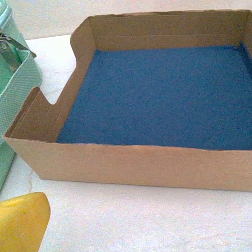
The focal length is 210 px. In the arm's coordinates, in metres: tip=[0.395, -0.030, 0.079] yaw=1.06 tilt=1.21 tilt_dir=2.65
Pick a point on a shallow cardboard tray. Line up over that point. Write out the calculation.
Shallow cardboard tray: pixel (152, 165)
Where the gripper would land: (156, 241)
Gap right in the image ≈ 0.000 m
Gap up in the image ≈ 0.034 m
Image right, in the arm's axes = (cos(yaw), sin(yaw)) = (cos(1.06), sin(1.06)) = (0.489, 0.872)
Image up, in the arm's axes = (-sin(yaw), cos(yaw)) = (-0.872, 0.489)
Move = gap right × image right + gap up × image up = 0.000 × (0.489, 0.872) + 0.034 × (-0.872, 0.489) = (-0.030, 0.017) m
New position = tip + move = (0.395, -0.030) + (-0.030, 0.017) = (0.365, -0.013) m
Length of the move = √((-0.030)² + 0.017²) = 0.034 m
Lined up before moving (within 0.02 m)? 0.034 ≥ 0.02, so no
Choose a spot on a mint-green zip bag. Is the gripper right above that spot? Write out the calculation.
Mint-green zip bag: pixel (0, 121)
Where the gripper would land: (156, 241)
Gap right in the image ≈ -0.121 m
Gap up in the image ≈ 0.077 m
Image right, in the arm's axes = (cos(yaw), sin(yaw)) = (cos(1.06), sin(1.06)) = (0.489, 0.872)
Image up, in the arm's axes = (-sin(yaw), cos(yaw)) = (-0.872, 0.489)
Move = gap right × image right + gap up × image up = -0.121 × (0.489, 0.872) + 0.077 × (-0.872, 0.489) = (-0.126, -0.068) m
New position = tip + move = (0.395, -0.030) + (-0.126, -0.068) = (0.269, -0.098) m
Length of the move = √((-0.126)² + (-0.068)²) = 0.143 m
Lined up (within 0.02 m)? 0.143 ≥ 0.02, so no
